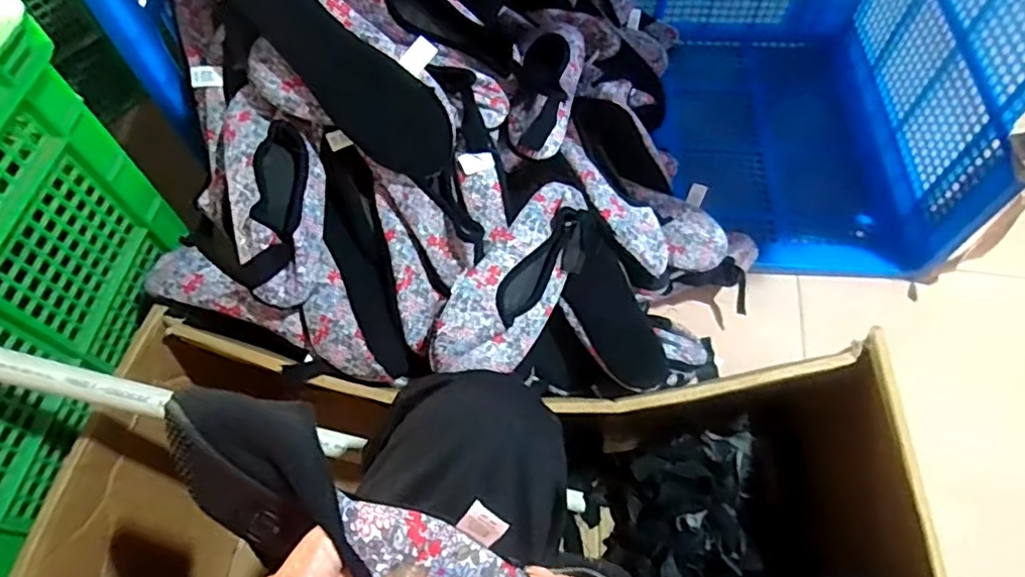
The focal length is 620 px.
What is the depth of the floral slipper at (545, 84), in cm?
74.7
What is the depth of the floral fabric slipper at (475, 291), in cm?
65.4
